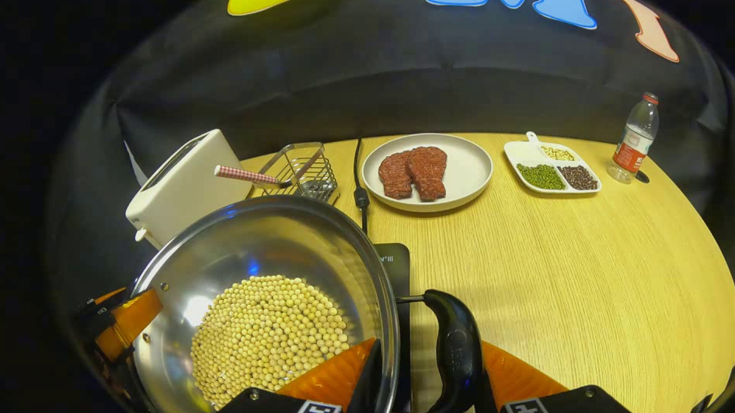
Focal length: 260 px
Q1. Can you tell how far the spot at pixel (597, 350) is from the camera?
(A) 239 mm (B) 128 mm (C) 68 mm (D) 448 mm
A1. B

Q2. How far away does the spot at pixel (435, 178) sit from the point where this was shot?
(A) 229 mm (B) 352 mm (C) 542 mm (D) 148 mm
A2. B

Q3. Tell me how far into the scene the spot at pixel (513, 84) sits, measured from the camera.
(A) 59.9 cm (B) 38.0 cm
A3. B

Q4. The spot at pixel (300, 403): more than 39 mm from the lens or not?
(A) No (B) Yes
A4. B

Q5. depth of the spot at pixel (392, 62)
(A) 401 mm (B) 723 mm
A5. A

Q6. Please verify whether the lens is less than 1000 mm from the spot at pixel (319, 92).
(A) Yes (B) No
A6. A

